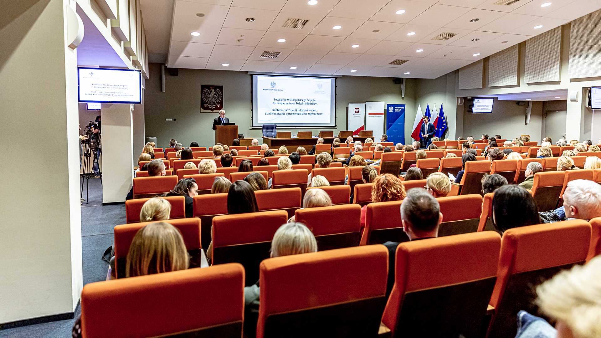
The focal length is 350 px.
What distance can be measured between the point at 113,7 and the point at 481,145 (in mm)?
10541

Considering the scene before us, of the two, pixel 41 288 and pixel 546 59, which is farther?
pixel 546 59

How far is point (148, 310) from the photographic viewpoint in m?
1.23

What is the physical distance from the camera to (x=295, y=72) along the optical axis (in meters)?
14.9

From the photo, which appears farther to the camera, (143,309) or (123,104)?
(123,104)

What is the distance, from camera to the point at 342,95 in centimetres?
1633

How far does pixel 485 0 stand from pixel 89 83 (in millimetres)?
8755

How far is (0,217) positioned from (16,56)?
1.15 metres

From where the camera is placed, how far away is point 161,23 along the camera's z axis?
9688 millimetres

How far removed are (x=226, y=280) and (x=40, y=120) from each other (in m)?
2.22

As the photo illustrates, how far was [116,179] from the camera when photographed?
21.1 feet

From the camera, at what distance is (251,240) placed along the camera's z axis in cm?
232

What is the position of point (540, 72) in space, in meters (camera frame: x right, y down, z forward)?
(8.37, -3.36, 12.25)

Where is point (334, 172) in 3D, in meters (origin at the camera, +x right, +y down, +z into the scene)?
(0.48, 0.05, 4.88)

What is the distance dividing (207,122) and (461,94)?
35.9ft

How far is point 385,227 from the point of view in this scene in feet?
8.57

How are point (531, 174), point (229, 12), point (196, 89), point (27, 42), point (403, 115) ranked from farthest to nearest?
point (403, 115) → point (196, 89) → point (229, 12) → point (531, 174) → point (27, 42)

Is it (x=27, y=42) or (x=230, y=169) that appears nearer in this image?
(x=27, y=42)

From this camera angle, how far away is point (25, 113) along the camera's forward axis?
2.55 meters

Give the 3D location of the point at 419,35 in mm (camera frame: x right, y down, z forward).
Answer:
(3640, -4091, 10758)

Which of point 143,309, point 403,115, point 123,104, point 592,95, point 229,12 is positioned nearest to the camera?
point 143,309

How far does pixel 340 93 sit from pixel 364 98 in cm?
132

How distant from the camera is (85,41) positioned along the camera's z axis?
4.66 metres
